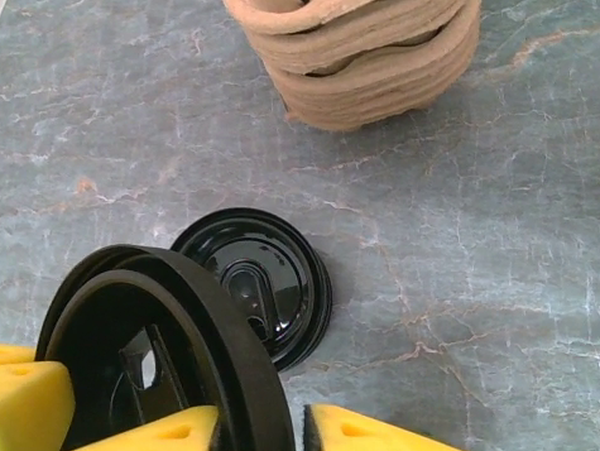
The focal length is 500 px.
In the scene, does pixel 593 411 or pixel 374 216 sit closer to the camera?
pixel 593 411

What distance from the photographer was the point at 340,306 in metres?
0.299

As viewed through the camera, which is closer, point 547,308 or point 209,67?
point 547,308

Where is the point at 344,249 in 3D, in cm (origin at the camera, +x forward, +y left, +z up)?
(30.6, -2.7, -1.5)

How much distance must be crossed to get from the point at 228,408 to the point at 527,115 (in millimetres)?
271

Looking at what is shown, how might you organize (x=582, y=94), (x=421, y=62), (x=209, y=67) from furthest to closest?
(x=209, y=67), (x=582, y=94), (x=421, y=62)

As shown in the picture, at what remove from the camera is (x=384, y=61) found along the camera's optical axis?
23.1 cm

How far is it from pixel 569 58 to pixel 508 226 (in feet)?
0.340

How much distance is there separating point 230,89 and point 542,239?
225 millimetres

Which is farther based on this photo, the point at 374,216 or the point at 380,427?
the point at 374,216

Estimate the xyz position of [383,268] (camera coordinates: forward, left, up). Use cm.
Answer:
(29.7, -4.9, -2.6)

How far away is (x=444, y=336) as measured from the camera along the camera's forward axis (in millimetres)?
279

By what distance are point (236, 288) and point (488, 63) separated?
201 mm

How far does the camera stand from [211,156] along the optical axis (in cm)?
34.8

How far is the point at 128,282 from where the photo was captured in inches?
4.09

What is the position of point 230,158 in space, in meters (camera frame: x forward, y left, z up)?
(0.343, 0.049, 0.046)

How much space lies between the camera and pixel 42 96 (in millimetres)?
411

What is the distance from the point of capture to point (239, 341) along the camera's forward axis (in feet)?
0.291

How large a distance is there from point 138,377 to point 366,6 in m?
0.161

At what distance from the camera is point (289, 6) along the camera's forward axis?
245mm

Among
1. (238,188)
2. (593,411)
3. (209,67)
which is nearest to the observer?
(593,411)

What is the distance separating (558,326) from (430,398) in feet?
0.252

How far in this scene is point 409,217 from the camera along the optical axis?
300 mm
